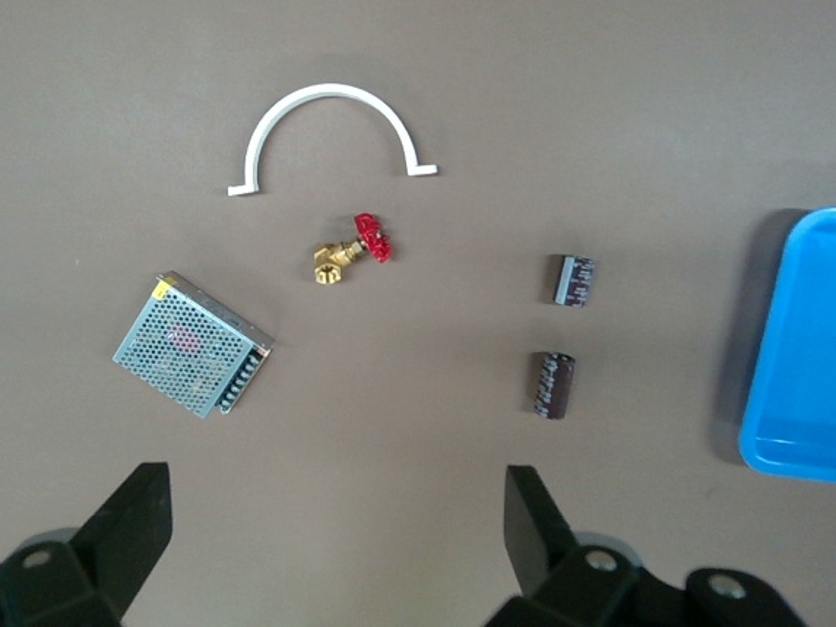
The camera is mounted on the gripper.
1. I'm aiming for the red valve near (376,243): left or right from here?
Right.
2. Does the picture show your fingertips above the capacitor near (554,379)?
No.
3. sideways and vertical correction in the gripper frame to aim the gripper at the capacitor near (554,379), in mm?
Right 189 millimetres and down 68 millimetres.
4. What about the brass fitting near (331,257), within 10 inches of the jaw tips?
No.
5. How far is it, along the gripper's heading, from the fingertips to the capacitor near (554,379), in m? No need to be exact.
0.39 metres.
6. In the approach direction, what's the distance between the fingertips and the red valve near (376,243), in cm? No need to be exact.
37 centimetres.
